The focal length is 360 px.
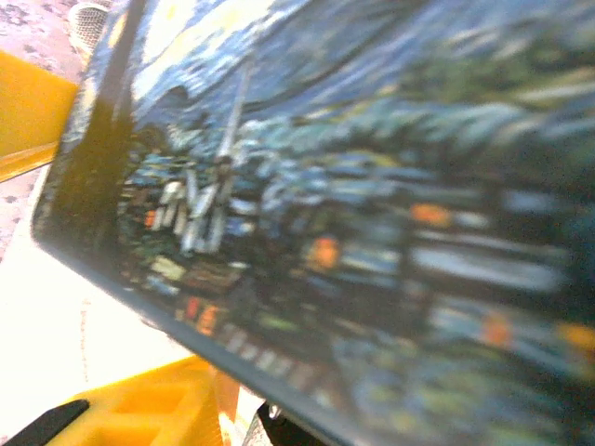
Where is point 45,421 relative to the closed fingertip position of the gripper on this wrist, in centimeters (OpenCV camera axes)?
(-4.3, -0.3, -3.5)

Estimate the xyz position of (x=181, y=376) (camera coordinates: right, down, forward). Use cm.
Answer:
(-2.4, 3.1, 7.4)

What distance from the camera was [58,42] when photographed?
481 mm

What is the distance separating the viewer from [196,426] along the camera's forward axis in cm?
6.1

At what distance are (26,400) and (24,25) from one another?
44.7 cm

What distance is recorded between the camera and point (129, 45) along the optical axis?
96 mm

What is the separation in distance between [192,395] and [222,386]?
0.013 meters

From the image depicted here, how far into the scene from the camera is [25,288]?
0.371m

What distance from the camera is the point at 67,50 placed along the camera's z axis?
1.605ft

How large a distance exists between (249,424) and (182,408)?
7.7cm

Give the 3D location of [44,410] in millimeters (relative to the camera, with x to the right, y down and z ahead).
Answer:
(-179, 131, 252)

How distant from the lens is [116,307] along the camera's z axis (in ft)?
0.730

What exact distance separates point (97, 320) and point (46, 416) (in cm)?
19.8

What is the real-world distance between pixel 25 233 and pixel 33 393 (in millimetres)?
245

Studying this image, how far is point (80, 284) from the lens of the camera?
0.892ft

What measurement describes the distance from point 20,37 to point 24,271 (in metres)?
0.301

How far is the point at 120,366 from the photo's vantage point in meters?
0.199

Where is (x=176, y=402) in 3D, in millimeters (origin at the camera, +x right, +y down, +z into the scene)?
(-24, 35, 70)

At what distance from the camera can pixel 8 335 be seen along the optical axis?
0.361 m
